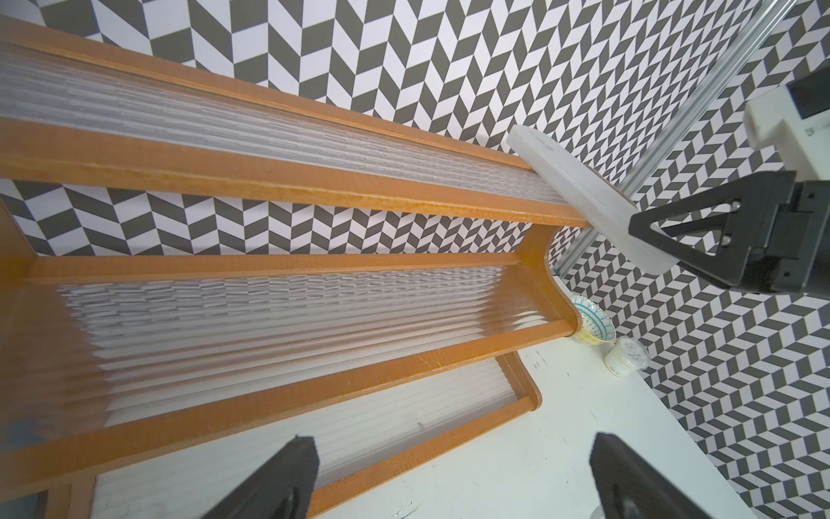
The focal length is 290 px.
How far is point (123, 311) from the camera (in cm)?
19.8
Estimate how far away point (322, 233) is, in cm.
40.3
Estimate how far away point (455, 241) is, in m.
0.563
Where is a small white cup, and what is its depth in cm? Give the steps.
Position in the image: (627, 357)
Edges: (616, 375), (638, 342)
Apparent size = √((638 - 616)² + (375 - 342)²) = 40 px
Actual size ≈ 8.2 cm
Depth = focal length · actual size / apparent size = 290 · 8.2 / 40 = 59.5 cm
